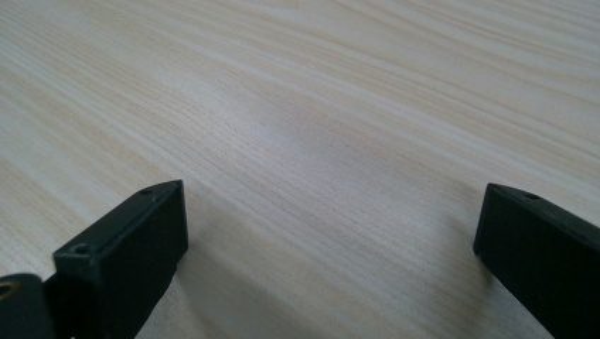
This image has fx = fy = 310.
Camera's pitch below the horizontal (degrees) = 64
